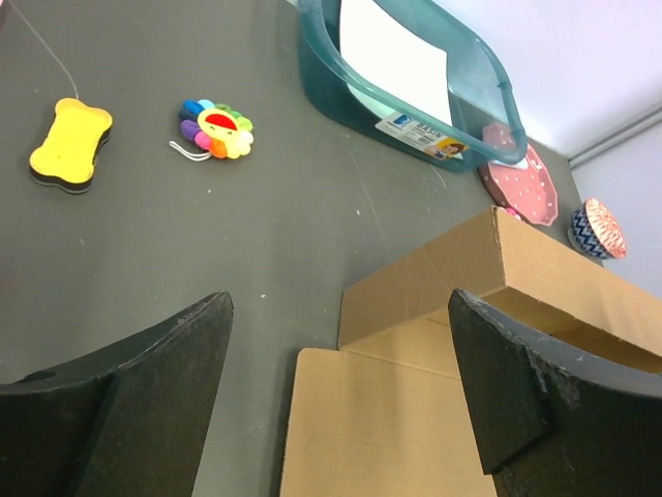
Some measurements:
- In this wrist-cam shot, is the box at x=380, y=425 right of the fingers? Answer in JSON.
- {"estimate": true}
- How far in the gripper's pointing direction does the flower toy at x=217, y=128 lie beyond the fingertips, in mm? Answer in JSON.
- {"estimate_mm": 242}
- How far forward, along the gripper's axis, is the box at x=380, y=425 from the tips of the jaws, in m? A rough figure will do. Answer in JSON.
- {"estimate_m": 0.03}
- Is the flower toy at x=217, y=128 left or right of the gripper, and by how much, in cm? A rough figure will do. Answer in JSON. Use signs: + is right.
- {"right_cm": -11}
